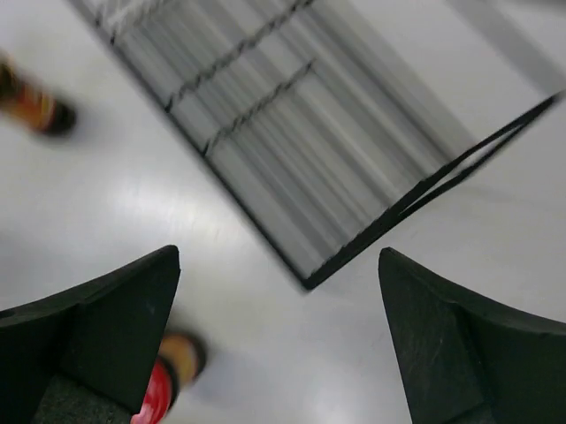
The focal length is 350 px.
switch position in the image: not in view
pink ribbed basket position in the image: not in view
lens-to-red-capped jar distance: 30.2 cm
